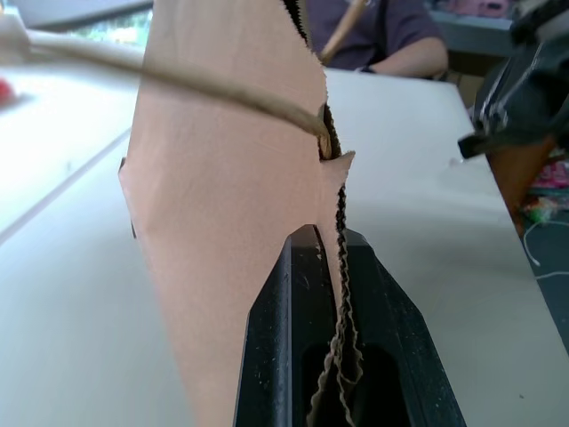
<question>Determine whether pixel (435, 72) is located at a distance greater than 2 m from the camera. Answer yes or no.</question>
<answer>No</answer>
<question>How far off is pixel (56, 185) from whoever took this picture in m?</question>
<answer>0.306 m</answer>
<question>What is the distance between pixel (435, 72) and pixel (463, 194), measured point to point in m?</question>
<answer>0.648 m</answer>
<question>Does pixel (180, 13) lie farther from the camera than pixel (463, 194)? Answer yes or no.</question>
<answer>No</answer>
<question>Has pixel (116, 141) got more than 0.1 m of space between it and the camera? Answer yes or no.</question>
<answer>Yes</answer>
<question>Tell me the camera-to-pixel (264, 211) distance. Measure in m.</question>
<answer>0.115 m</answer>
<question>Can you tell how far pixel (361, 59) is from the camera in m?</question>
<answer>0.900 m</answer>
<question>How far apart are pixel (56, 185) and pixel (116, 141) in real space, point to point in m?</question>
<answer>0.085 m</answer>
